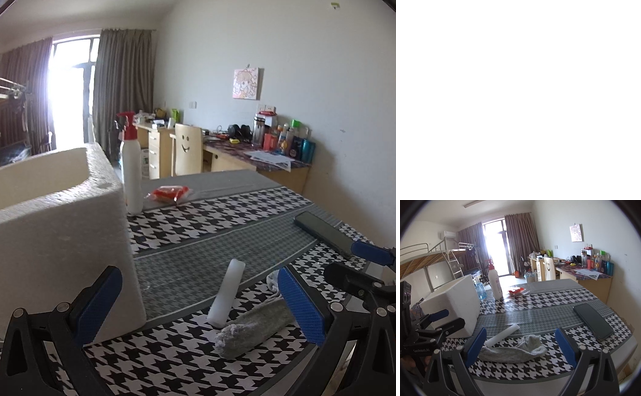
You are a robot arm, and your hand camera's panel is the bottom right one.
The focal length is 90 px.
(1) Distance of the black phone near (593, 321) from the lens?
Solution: The black phone near (593, 321) sits about 20.3 cm away.
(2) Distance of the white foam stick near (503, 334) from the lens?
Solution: The white foam stick near (503, 334) sits about 23.7 cm away.
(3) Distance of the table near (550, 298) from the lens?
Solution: The table near (550, 298) sits about 37.9 cm away.
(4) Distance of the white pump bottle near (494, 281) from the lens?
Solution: The white pump bottle near (494, 281) sits about 39.6 cm away.
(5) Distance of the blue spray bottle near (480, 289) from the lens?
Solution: The blue spray bottle near (480, 289) sits about 45.9 cm away.
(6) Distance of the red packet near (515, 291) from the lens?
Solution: The red packet near (515, 291) sits about 42.9 cm away.
